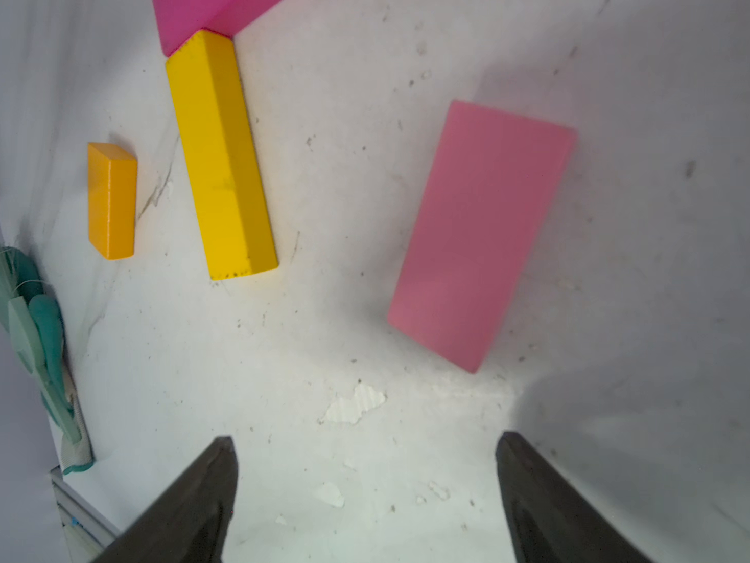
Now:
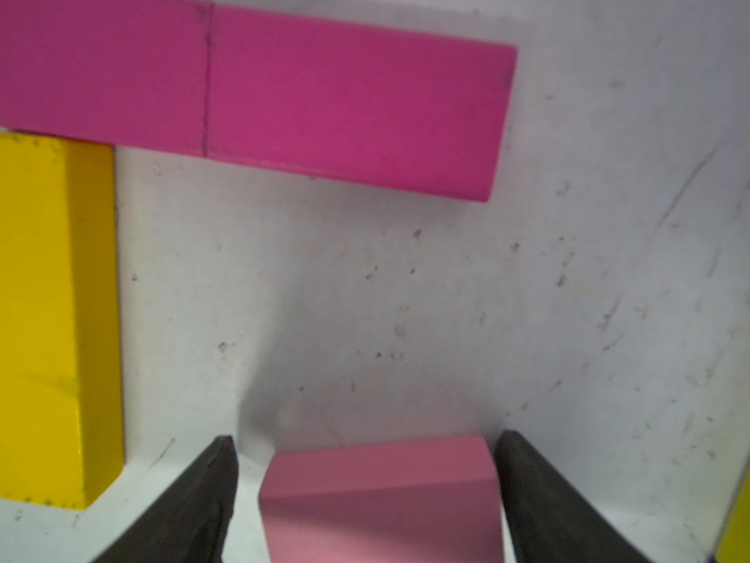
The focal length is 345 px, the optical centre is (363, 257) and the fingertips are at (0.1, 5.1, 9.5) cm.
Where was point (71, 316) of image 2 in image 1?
[222, 137]
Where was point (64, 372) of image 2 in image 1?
[225, 175]
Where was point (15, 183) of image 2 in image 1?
[190, 70]
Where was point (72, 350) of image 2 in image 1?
[226, 159]
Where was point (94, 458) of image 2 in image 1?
[252, 240]
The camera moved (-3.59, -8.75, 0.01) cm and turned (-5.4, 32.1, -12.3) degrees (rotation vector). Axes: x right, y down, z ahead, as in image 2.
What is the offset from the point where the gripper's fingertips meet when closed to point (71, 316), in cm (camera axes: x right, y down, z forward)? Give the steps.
Same point in image 1: (222, 137)
Lens distortion: small
With the camera's turn undone = (222, 137) rotated by (5.4, -32.1, 12.3) degrees = (-73, -56)
Disparity in y = -56 - 316 = -372 px
Pixels from centre = -56 - 257 = -313 px
Depth = (focal length · move down - pixels from centre · move ahead) / disparity = (345 · (-8.75) - (-313) · 0.01) / (-372) = (-3018.75 - (-3.13)) / (-372) = -3015.62 / (-372) = 8.1 cm
Right of the camera = (x - centre x) · depth / focal length = (71 - 363) · 8.1 / 345 = -6.9 cm
Down from the camera = (y - centre y) · depth / focal length = (316 - 257) · 8.1 / 345 = 1.4 cm
From the fingertips = (right, down, depth) - fingertips = (-6.9, 1.4, 8.1) - (0.1, 5.1, 9.5) = (-7.0, -3.7, -1.4) cm
Between the fingers? no
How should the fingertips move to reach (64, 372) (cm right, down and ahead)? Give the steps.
Same point in image 1: (225, 175)
Lens distortion: small
With the camera's turn undone = (225, 175) rotated by (5.4, -32.1, 12.3) degrees = (-77, 8)
Disparity in y = 8 - 372 = -364 px
Pixels from centre = 8 - 257 = -249 px
Depth = (focal length · move down - pixels from centre · move ahead) / disparity = (345 · (-8.75) - (-249) · 0.01) / (-364) = (-3018.75 - (-2.49)) / (-364) = -3016.26 / (-364) = 8.3 cm
Right of the camera ≈ -7.2 cm
Down from the camera ≈ 2.6 cm
From the fingertips = (right, down, depth) - fingertips = (-7.2, 2.6, 8.3) - (0.1, 5.1, 9.5) = (-7.3, -2.5, -1.2) cm
Between the fingers? no
